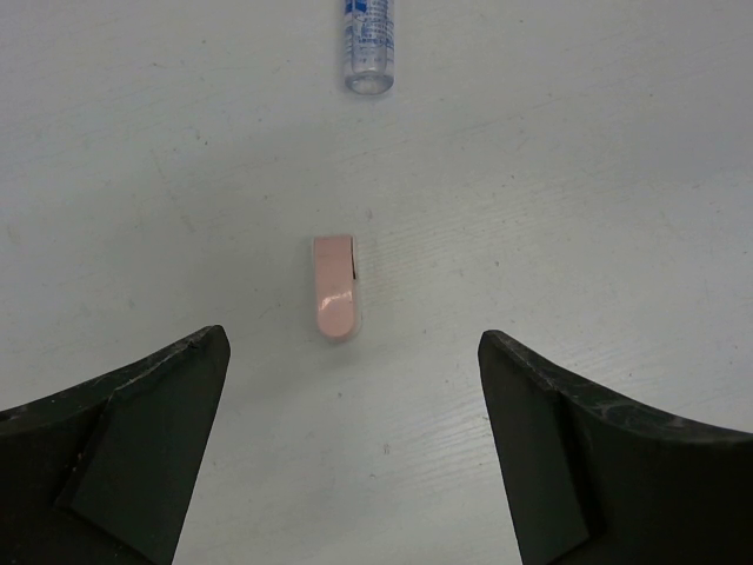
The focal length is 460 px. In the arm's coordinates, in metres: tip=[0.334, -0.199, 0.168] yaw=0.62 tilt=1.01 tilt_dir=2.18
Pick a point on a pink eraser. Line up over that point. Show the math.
Pink eraser: pixel (334, 300)
Where the gripper would land: (358, 341)
Gap right in the picture ≈ -0.013 m
Gap up in the picture ≈ 0.023 m
Picture right, in the arm's axes = (cos(yaw), sin(yaw)) = (cos(0.62), sin(0.62)) = (0.814, 0.581)
Picture up, in the arm's axes = (-sin(yaw), cos(yaw)) = (-0.581, 0.814)
Move = gap right · picture right + gap up · picture up = -0.013 · (0.814, 0.581) + 0.023 · (-0.581, 0.814) = (-0.024, 0.011) m
New position = tip + move = (0.334, -0.199) + (-0.024, 0.011) = (0.310, -0.188) m
Distance to move = √((-0.024)² + 0.011²) = 0.026 m
Lined up already (within 0.02 m)? 0.026 ≥ 0.02, so no
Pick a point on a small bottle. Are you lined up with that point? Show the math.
Small bottle: pixel (367, 41)
Where the gripper would land: (358, 341)
Gap right in the picture ≈ 0.006 m
Gap up in the picture ≈ 0.187 m
Picture right, in the arm's axes = (cos(yaw), sin(yaw)) = (cos(0.62), sin(0.62)) = (0.814, 0.581)
Picture up, in the arm's axes = (-sin(yaw), cos(yaw)) = (-0.581, 0.814)
Move = gap right · picture right + gap up · picture up = 0.006 · (0.814, 0.581) + 0.187 · (-0.581, 0.814) = (-0.104, 0.156) m
New position = tip + move = (0.334, -0.199) + (-0.104, 0.156) = (0.230, -0.043) m
Distance to move = √((-0.104)² + 0.156²) = 0.187 m
Lined up (within 0.02 m)? 0.187 ≥ 0.02, so no
